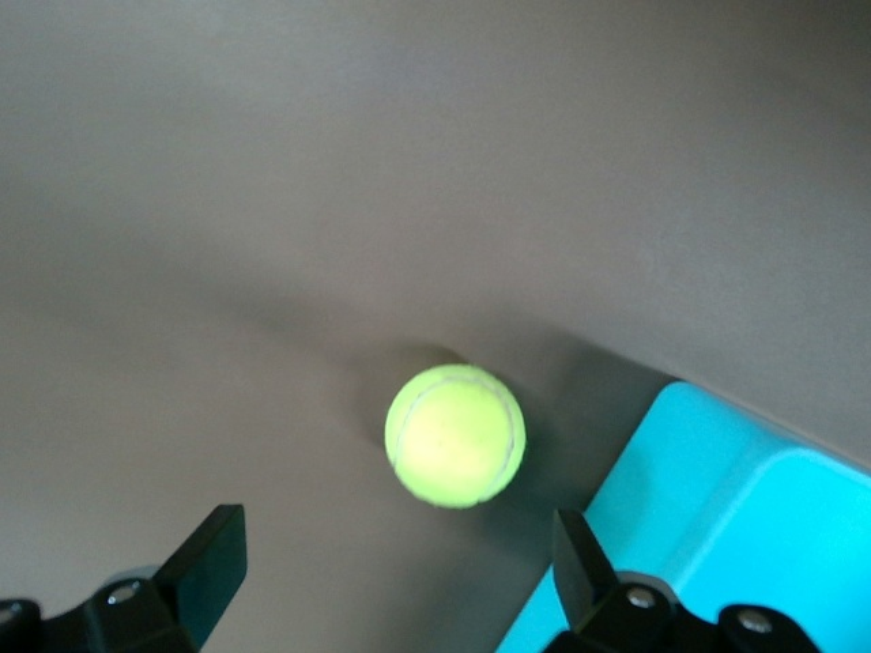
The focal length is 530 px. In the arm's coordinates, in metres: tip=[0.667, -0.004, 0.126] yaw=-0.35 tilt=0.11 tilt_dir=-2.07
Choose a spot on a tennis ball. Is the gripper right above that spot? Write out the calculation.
Tennis ball: pixel (455, 431)
Spot straight below the gripper: (414, 430)
Error right in the picture ≈ 0.018 m
Error up in the picture ≈ 0.000 m
Picture right, in the arm's axes = (cos(yaw), sin(yaw)) = (cos(-0.35), sin(-0.35)) = (0.939, -0.343)
Picture up, in the arm's axes = (-sin(yaw), cos(yaw)) = (0.343, 0.939)
Move = error right × picture right + error up × picture up = 0.018 × (0.939, -0.343) + 0.000 × (0.343, 0.939) = (0.017, -0.006) m
Goal = tip + move = (0.667, -0.004) + (0.017, -0.006) = (0.684, -0.010) m
Length of the move = √(0.017² + (-0.006)²) = 0.018 m
Lined up (within 0.02 m)? 0.018 < 0.02, so yes
